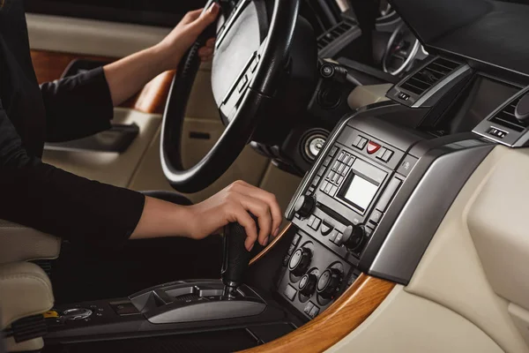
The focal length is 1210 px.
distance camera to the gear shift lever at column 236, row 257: 1.68m
